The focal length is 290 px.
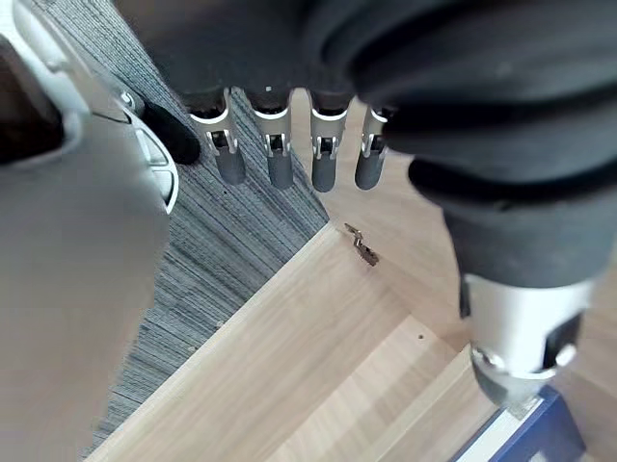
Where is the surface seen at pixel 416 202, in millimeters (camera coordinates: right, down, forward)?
(101, -37, 298)

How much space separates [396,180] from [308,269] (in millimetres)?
383

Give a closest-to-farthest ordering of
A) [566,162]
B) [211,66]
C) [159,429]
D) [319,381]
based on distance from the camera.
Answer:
[566,162] < [211,66] < [159,429] < [319,381]

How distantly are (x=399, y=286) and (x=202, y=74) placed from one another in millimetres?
626

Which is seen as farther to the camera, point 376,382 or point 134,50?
point 376,382

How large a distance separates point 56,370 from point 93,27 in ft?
1.797

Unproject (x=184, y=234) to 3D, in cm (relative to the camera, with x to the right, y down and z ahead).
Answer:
(-27.1, -1.0, 59.6)

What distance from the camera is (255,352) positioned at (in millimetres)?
667

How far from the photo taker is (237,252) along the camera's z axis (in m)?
0.648

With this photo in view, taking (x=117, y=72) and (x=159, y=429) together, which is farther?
(x=159, y=429)

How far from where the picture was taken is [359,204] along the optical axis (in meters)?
0.444

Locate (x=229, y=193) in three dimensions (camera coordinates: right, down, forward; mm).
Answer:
(-182, -94, 606)

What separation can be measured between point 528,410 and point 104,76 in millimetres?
776

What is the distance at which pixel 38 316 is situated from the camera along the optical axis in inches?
5.75

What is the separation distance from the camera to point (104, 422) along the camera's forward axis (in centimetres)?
64.9

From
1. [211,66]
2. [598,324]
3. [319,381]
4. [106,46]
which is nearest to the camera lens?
[211,66]

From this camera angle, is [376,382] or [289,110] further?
[376,382]

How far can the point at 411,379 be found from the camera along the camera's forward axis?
2.229 feet

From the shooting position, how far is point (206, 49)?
0.199 ft

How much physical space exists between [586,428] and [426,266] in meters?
0.256

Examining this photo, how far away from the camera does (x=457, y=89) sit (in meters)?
0.043

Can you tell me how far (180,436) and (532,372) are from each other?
81.1 centimetres

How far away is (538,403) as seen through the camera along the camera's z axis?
1.141 ft
